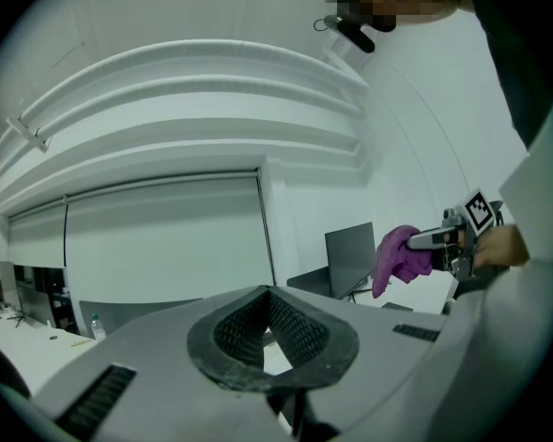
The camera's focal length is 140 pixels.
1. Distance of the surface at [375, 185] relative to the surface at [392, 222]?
Roughly 15.2 inches
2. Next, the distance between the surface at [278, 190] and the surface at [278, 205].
Roughly 4.0 inches
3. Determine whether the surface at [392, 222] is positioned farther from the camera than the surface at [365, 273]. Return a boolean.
True
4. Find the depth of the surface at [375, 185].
Roughly 46.8 inches
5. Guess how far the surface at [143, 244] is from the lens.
Roughly 27.5 inches
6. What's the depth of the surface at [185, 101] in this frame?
Roughly 25.7 inches
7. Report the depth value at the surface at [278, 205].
Roughly 34.2 inches
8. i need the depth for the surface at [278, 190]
Roughly 35.0 inches
